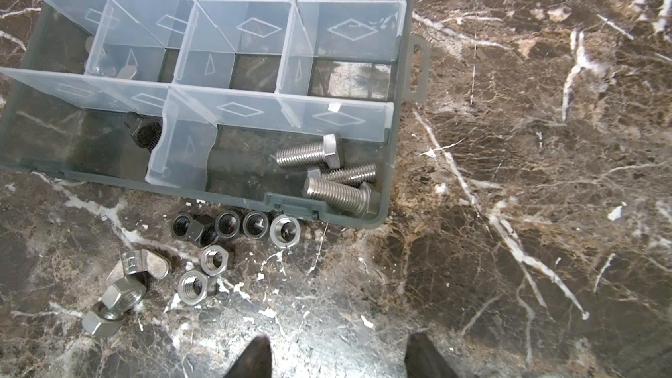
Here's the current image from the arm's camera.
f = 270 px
The side of the image the silver nut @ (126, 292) must move toward to reach the screw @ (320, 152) is the right.
To place the silver nut at the translucent grey plastic organizer box @ (261, 51), the robot would have to move it horizontally to the right in the image.
The vertical direction in the image that takes the gripper away from the screw is down.
The screw is the target; the vertical direction the silver nut needs to travel in the image is up.
In this shot, the vertical image direction of the translucent grey plastic organizer box @ (261, 51) with respect to the silver nut is up.
